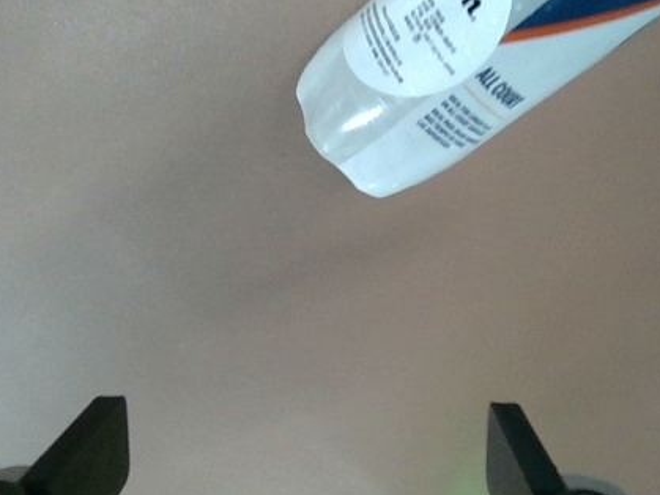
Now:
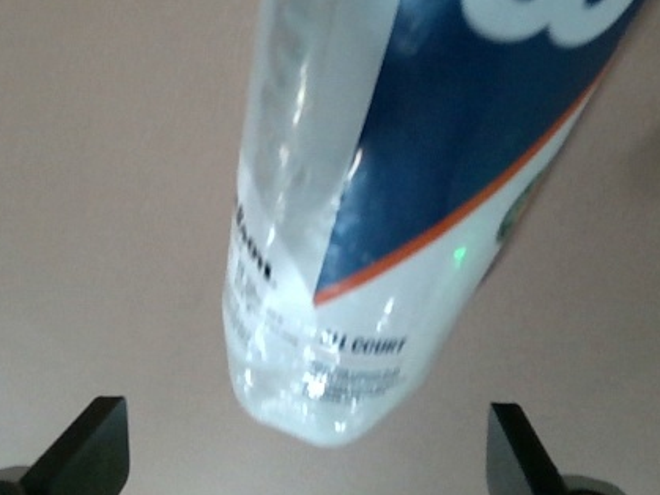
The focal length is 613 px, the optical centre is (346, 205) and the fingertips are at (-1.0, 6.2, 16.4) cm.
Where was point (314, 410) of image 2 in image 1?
[398, 149]
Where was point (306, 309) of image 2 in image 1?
[488, 43]
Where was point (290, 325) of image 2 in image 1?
[459, 55]
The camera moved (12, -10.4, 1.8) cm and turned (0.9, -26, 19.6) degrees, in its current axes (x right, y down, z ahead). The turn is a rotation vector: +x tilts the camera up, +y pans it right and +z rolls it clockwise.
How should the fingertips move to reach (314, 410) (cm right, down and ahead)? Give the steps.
Match in image 1: (398, 149)
Lens distortion: small
With the camera's turn undone = (398, 149) rotated by (-0.9, 26, -19.6) degrees = (680, 82)
Shift in x = 680 - 314 = 366 px
Pixels from centre = 680 - 346 = 334 px
Depth = (focal length × move right - pixels from centre × move ahead) / shift = (613 × 12 - 334 × 1.8) / 366 = (7356 - 601.2) / 366 = 6754.8 / 366 = 18.5 cm
Right of the camera = (x - centre x) × depth / focal length = (314 - 346) × 18.5 / 613 = -1.0 cm
Down from the camera = (y - centre y) × depth / focal length = (410 - 205) × 18.5 / 613 = 6.2 cm
Offset = (right, down, depth) - fingertips = (-1.0, 6.2, 18.5) - (-1.0, 6.2, 16.4) = (0.0, 0.0, 2.1) cm
Would the fingertips close on that exact spot? no
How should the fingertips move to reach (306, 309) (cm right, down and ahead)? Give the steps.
Match in image 1: (488, 43)
Lens distortion: small
With the camera's turn undone = (488, 43) rotated by (-0.9, 26, -19.6) degrees = (750, -82)
Shift in x = 750 - 306 = 444 px
Pixels from centre = 750 - 346 = 404 px
Depth = (focal length × move right - pixels from centre × move ahead) / shift = (613 × 12 - 404 × 1.8) / 444 = (7356 - 727.2) / 444 = 6628.8 / 444 = 14.9 cm
Right of the camera = (x - centre x) × depth / focal length = (306 - 346) × 14.9 / 613 = -1.0 cm
Down from the camera = (y - centre y) × depth / focal length = (309 - 205) × 14.9 / 613 = 2.5 cm
Offset = (right, down, depth) - fingertips = (-1.0, 2.5, 14.9) - (-1.0, 6.2, 16.4) = (0.0, -3.7, -1.5) cm
Would the fingertips close on that exact spot? no
